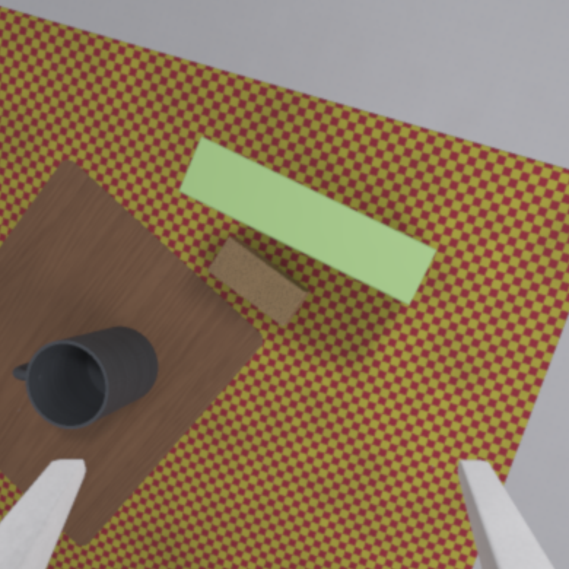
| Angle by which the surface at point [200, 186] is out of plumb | 90° |
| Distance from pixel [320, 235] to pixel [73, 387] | 39 centimetres |
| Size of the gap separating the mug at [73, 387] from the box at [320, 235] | 19 centimetres |
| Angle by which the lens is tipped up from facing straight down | 14° |
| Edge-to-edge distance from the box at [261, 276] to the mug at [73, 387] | 11 centimetres |
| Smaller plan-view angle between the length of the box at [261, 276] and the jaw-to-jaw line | 35° |
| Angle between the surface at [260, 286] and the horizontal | 0° |
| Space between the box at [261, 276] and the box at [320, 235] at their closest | 4 centimetres |
